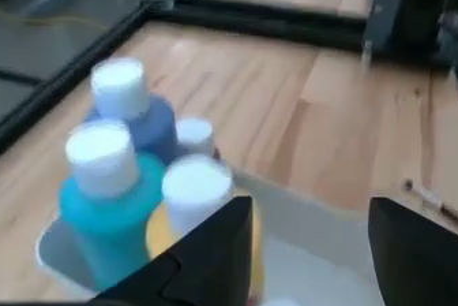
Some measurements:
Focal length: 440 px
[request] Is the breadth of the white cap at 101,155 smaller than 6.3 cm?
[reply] Yep
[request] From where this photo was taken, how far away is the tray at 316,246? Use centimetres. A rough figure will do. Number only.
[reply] 33
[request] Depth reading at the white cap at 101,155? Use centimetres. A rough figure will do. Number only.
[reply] 18
